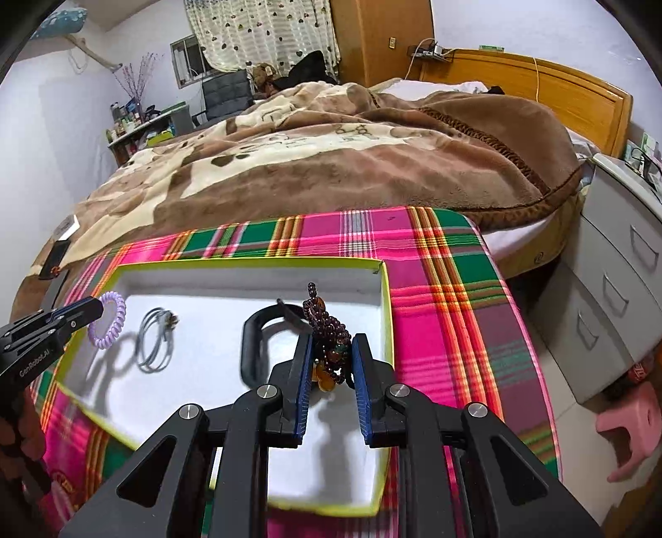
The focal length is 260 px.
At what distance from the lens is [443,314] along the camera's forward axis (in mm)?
172

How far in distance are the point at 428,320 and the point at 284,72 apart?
2.536 m

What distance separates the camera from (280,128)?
2.705ft

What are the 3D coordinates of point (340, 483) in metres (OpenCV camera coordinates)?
(0.005, 0.114, 0.101)

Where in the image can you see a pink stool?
[628, 419]

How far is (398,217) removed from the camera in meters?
0.261

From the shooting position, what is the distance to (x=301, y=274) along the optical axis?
18.8 cm

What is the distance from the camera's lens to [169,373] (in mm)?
156

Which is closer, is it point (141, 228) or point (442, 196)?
point (442, 196)

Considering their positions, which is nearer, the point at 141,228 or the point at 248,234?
the point at 248,234

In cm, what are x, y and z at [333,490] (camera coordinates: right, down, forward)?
(0.1, 11.7, 9.9)

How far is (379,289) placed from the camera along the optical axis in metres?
0.182

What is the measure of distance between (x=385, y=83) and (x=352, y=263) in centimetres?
177.5

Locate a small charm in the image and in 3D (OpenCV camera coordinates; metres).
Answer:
(155, 344), at (-0.149, 0.062, 0.173)

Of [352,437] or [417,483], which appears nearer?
[417,483]

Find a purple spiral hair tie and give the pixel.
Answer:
(113, 315)

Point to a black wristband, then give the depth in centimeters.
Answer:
(259, 335), 15.9 centimeters

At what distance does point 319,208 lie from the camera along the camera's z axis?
40.3cm

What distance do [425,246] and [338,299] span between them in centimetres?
9.9

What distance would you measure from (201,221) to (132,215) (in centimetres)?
28.0

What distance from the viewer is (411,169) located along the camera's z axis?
1.505 ft

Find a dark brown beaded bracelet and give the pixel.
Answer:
[328, 327]
